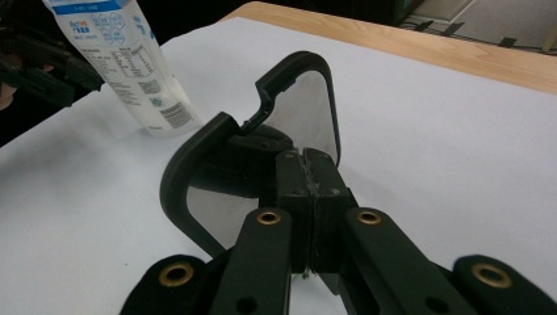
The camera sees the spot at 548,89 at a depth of 27.8 cm.
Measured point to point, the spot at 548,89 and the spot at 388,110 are 15.6 cm apart.
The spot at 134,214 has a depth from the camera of 28.2 cm.
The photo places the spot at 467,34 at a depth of 130.5 cm.
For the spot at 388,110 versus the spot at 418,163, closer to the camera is the spot at 418,163.
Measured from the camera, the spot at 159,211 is 27.6 cm away.
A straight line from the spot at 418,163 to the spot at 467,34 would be 142.2 cm long.
